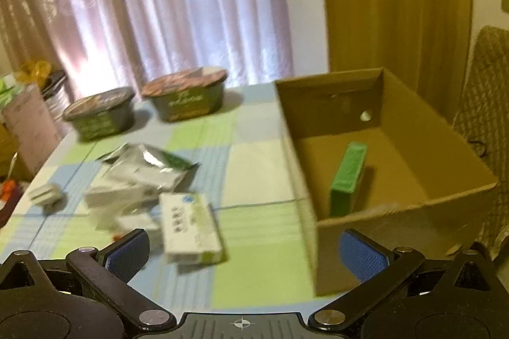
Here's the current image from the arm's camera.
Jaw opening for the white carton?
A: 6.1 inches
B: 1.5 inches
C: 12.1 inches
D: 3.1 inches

D: 3.1 inches

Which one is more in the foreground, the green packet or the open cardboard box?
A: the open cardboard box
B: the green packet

A: the open cardboard box

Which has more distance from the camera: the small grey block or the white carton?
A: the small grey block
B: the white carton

A: the small grey block

